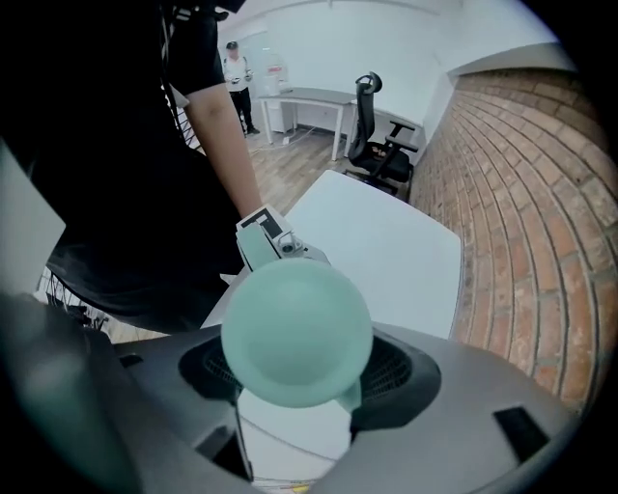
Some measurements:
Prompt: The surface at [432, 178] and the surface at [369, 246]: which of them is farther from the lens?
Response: surface at [432, 178]

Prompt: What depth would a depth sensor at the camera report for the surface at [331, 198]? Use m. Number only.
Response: 0.472

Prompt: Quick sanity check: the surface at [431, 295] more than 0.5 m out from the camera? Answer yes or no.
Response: No.

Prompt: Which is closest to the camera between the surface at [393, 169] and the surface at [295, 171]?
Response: surface at [393, 169]

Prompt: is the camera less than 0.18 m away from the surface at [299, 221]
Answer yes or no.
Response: No.

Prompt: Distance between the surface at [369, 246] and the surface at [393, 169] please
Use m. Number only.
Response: 1.064

